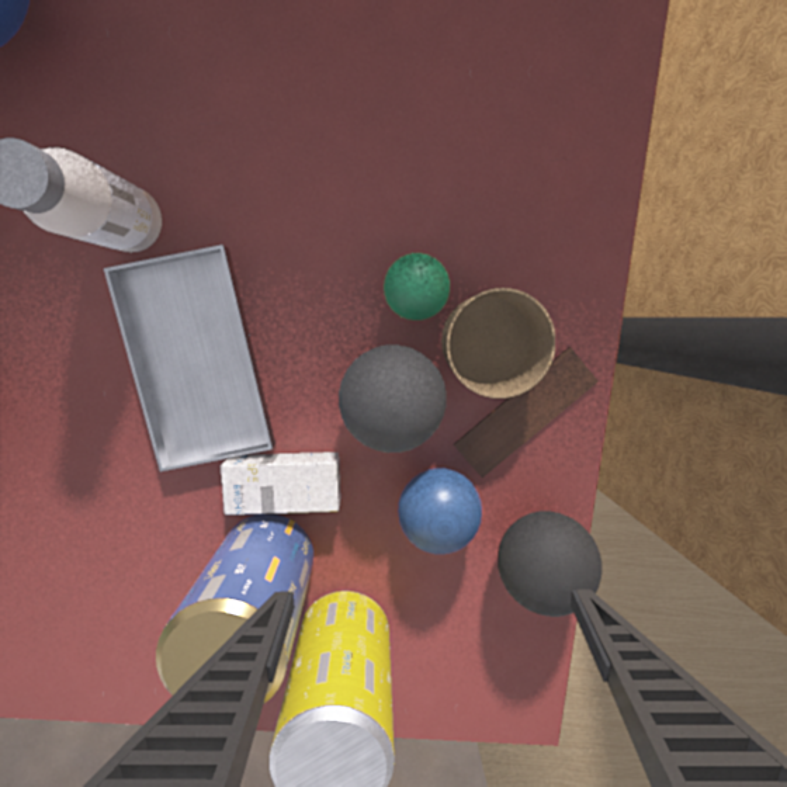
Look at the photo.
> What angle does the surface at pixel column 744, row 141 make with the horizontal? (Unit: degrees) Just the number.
90
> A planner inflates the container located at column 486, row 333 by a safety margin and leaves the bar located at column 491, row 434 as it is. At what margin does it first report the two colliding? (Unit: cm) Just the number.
1.0
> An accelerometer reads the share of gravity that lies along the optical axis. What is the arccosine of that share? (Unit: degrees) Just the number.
9
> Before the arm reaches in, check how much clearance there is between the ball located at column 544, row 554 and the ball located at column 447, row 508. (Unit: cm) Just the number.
2.0
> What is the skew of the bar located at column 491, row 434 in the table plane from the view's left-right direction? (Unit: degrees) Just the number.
41
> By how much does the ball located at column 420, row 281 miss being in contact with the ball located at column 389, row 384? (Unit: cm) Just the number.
1.8
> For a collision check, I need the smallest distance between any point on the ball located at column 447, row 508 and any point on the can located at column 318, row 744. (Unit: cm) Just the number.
6.3
